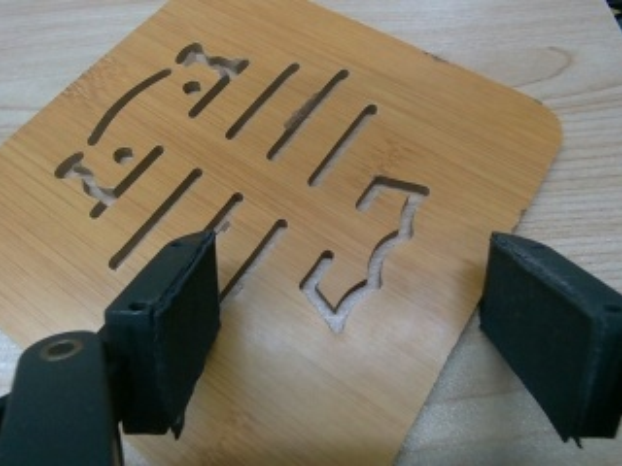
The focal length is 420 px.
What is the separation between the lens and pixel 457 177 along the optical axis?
120 millimetres

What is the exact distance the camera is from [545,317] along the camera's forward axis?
7.0 cm

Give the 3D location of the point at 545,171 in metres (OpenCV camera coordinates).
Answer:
(0.068, -0.018, 0.120)

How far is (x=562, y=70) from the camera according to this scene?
137 millimetres

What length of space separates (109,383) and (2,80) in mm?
134

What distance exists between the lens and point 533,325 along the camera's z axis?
73 millimetres

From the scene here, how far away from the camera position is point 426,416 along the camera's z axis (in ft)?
0.311

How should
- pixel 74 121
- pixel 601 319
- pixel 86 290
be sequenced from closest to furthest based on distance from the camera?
pixel 601 319 → pixel 86 290 → pixel 74 121

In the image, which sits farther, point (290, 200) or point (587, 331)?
point (290, 200)

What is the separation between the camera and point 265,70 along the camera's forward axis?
0.141 metres

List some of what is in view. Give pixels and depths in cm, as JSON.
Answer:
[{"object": "slotted mat", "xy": [243, 204], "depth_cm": 11.9}]

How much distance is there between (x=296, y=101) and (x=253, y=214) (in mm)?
42

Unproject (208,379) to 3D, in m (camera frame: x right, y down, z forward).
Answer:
(-0.024, 0.035, 0.100)

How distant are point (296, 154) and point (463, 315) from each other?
0.211 feet

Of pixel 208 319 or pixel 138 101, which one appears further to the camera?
pixel 138 101

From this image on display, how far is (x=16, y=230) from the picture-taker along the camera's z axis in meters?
0.118

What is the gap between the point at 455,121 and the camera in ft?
0.422

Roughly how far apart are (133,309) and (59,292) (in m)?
0.060
